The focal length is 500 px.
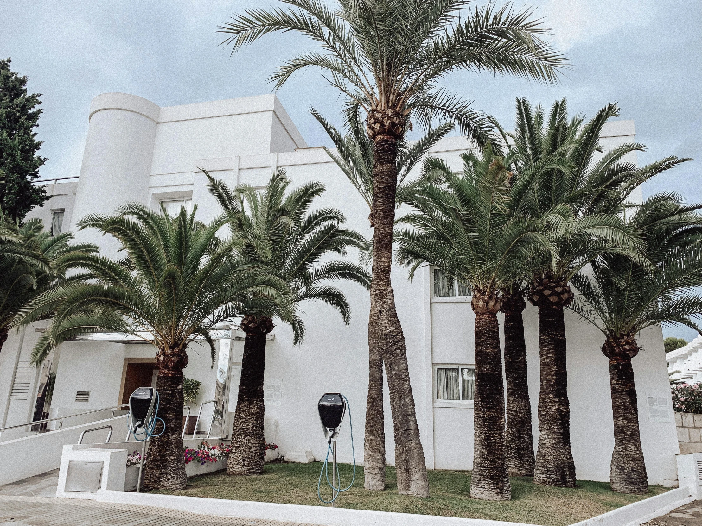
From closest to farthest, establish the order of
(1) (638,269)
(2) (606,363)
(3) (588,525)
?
(3) (588,525)
(1) (638,269)
(2) (606,363)

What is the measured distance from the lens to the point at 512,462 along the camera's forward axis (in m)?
12.3

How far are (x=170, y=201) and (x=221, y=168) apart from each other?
140 inches

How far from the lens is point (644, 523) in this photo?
9070 mm

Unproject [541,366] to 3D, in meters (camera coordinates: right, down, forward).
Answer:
(4.58, 2.47, 12.04)

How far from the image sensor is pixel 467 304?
15359mm

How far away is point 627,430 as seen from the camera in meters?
11.6

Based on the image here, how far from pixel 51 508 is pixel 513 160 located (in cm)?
1181

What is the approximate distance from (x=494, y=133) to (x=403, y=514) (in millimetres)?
8653

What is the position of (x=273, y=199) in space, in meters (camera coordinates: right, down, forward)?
(-2.05, -1.67, 13.22)

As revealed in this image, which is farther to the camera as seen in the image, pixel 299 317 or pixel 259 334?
pixel 299 317

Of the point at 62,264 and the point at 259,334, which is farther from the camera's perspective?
the point at 259,334

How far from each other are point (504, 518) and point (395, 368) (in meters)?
3.05

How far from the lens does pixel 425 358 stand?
49.2ft

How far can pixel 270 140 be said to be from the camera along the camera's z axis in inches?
799

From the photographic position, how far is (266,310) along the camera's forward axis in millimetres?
11992

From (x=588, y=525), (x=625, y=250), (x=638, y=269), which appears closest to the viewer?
(x=588, y=525)

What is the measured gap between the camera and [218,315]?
37.4 feet

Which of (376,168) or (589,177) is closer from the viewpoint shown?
(376,168)

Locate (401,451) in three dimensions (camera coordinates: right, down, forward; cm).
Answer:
(93, 345, 919)

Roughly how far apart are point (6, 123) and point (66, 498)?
1715 cm

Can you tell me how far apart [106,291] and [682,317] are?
1287 cm

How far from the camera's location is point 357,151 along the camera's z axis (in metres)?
13.4
